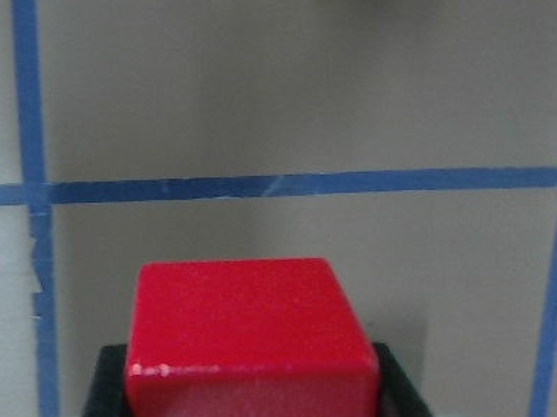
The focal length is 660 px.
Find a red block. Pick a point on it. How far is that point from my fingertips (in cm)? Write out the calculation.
Where the fingertips would meet: pixel (241, 380), depth: about 16.0 cm
Red block: pixel (251, 383), depth: about 12.8 cm
Forward = object depth - fingertip depth = 12.8 - 16.0 = -3.2 cm
Right of the fingertips: about -0.1 cm
Down from the fingertips: about -1.1 cm
Total distance = sqrt(forward^2 + right^2 + down^2) = sqrt((-3.2)^2 + (-0.1)^2 + (-1.1)^2) = 3.4 cm
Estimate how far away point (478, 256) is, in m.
0.303
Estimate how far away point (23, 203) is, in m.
0.286
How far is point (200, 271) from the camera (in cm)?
16.5
